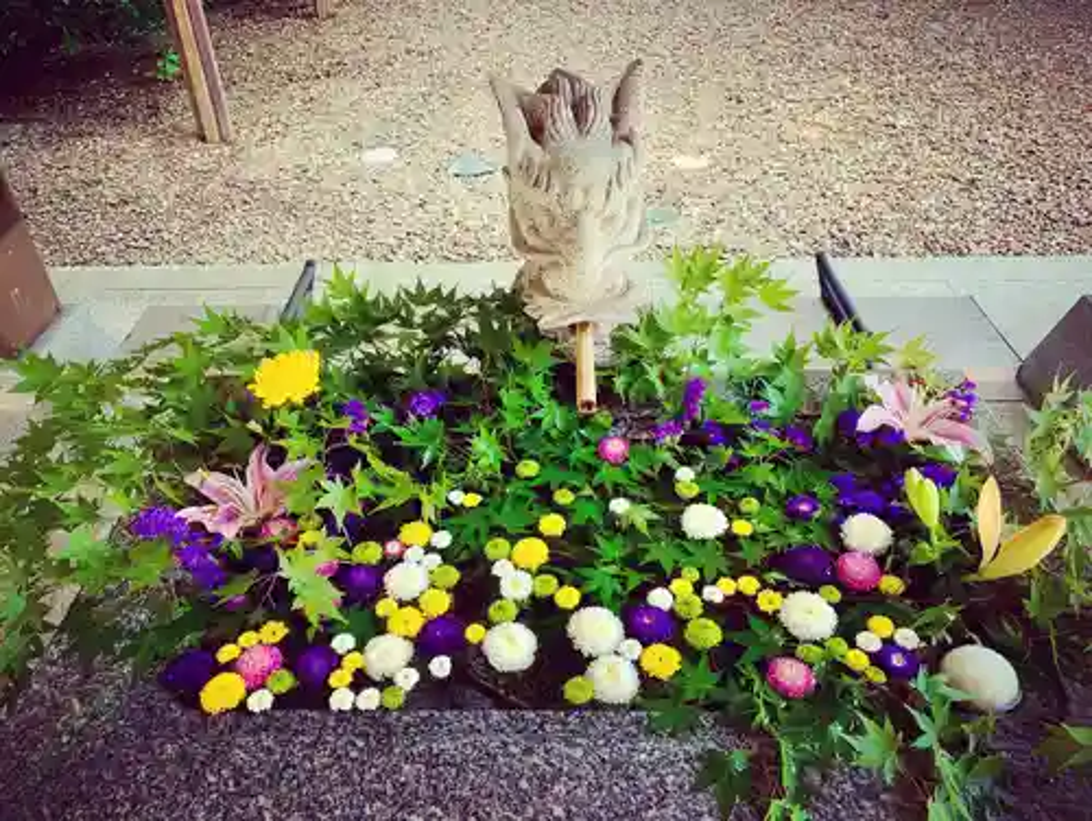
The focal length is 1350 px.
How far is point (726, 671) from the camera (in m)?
1.451
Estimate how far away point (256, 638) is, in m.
1.493
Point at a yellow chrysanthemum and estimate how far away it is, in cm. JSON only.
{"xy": [287, 378], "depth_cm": 164.5}
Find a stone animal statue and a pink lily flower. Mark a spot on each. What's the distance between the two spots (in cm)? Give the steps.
Stone animal statue: at (575, 197), depth ≈ 154.0 cm
Pink lily flower: at (241, 494), depth ≈ 159.0 cm
Offset in the image plane ≈ 51.9 cm
Depth offset = 159.0 - 154.0 = 5.0 cm
Straight-line distance = √(offset in the image plane² + depth offset²) = √(51.9² + 5.0²) = 52.1 cm
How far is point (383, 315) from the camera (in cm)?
182.5
